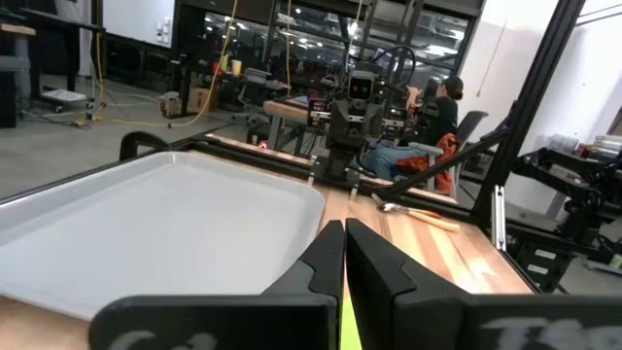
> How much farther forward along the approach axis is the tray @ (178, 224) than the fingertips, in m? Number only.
0.314
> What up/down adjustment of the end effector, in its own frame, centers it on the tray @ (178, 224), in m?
0.167 down
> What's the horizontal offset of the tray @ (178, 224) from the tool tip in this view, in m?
0.211 to the left
